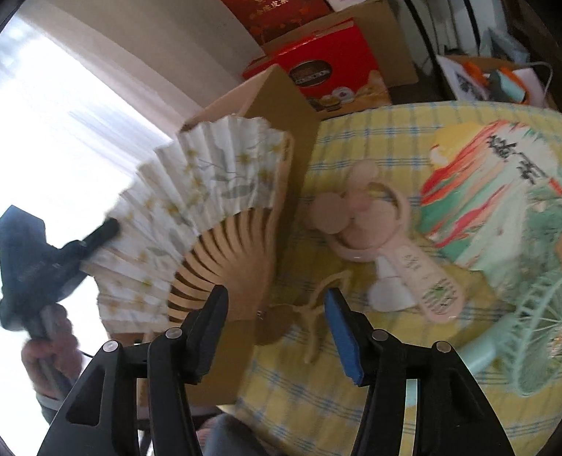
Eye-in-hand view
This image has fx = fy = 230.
Question: Depth difference? point (271, 46) vs. point (249, 404).
Answer: About 11.6 in

Question: which is nearer, the paper fan at pixel (193, 204) or point (106, 91)
Answer: The paper fan at pixel (193, 204)

Question: Length of the straight line joining the paper fan at pixel (193, 204) and point (317, 218)?
Answer: About 4.0 in

Question: From this vantage point, how far off is point (129, 225)?
Answer: About 6.4 in

Question: Tell me the distance from the camera to point (353, 122).
Answer: About 10.3 in

Question: distance from camera to point (317, 218)?
Answer: About 7.5 in

Question: Quick one: depth of point (426, 303)?
Answer: About 5.0 in

